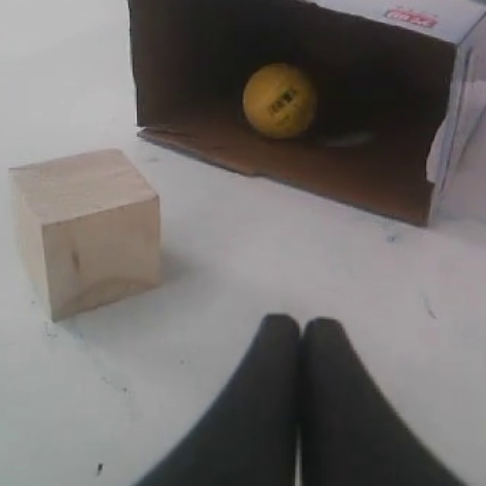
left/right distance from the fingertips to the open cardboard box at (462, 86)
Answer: right 10.6 cm
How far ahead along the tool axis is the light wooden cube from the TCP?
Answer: 22.2 cm
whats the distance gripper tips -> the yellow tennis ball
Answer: 41.2 cm
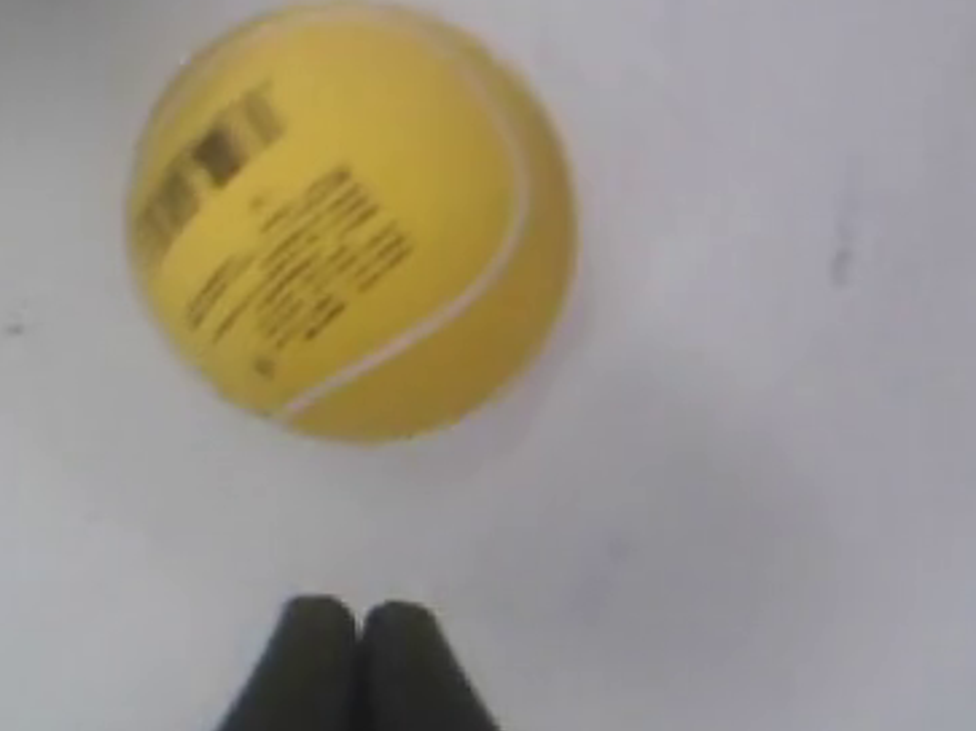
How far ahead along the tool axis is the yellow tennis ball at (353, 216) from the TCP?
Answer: 4.8 cm
